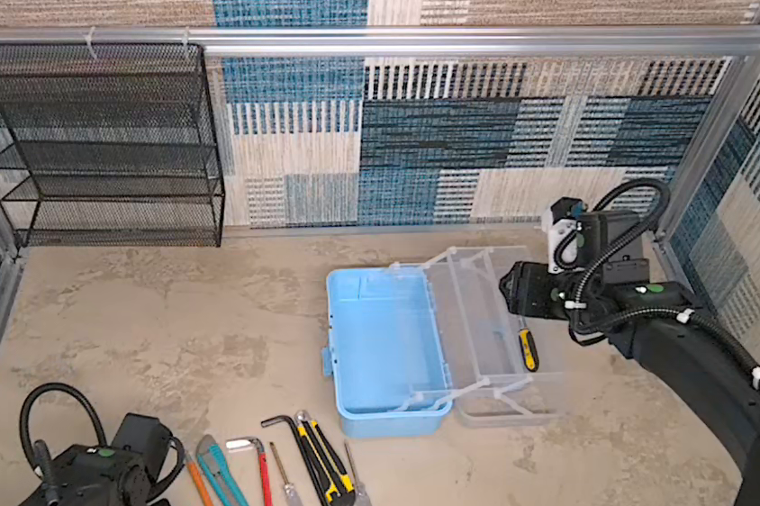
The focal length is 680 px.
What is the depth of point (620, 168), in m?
1.19
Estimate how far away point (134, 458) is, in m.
0.66
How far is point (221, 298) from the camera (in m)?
1.16
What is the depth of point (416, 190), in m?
1.22
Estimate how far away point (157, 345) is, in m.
1.09
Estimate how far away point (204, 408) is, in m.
1.01
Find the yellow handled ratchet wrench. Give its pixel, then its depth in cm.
(529, 345), 92.2 cm
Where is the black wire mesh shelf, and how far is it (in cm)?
(83, 145), 112.4 cm
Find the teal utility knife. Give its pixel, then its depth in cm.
(220, 473), 93.2 cm
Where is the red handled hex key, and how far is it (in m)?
(261, 456), 0.951 m
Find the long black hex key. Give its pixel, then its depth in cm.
(281, 418), 99.2 cm
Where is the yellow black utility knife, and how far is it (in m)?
(339, 489), 0.907 m
